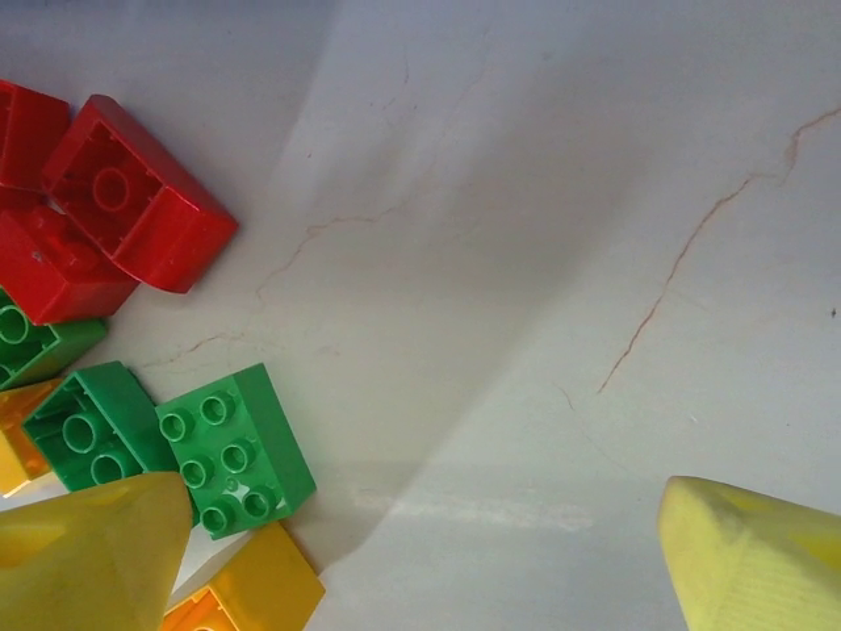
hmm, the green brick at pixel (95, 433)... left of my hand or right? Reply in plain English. The answer is left.
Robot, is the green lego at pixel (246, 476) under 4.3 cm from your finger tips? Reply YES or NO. NO
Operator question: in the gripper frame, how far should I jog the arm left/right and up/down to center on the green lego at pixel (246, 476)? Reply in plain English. It's 6 cm to the left and 4 cm down.
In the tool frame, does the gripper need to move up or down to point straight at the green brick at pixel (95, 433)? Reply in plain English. The gripper should go down.
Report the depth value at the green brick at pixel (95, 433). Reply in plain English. Around 17 cm.
